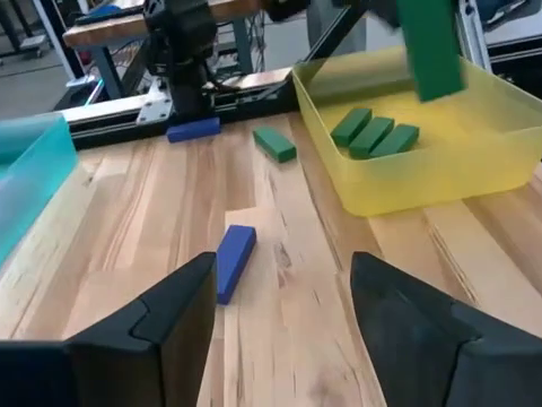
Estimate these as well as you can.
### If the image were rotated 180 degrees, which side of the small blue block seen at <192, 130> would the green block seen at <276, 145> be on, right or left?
left

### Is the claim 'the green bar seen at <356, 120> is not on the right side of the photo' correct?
no

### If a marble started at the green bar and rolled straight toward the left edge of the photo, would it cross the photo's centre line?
yes

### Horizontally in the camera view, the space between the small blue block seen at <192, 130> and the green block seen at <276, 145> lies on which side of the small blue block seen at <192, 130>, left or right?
right

